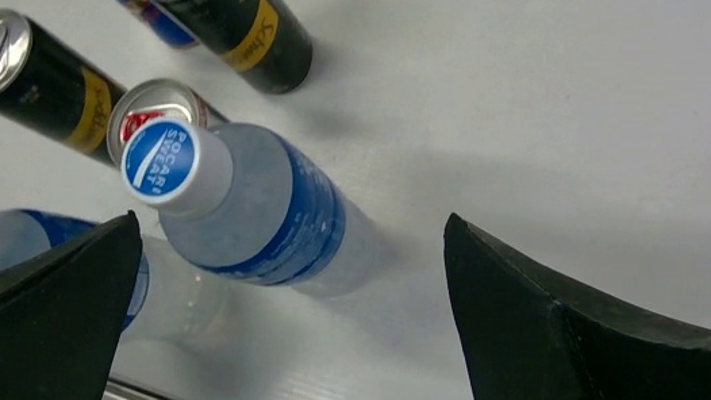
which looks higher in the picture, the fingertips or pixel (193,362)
The fingertips

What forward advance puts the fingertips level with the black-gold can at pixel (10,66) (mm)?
138 millimetres

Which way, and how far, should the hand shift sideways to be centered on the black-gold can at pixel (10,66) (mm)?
Left by 154 millimetres

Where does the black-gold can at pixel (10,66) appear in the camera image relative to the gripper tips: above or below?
Above

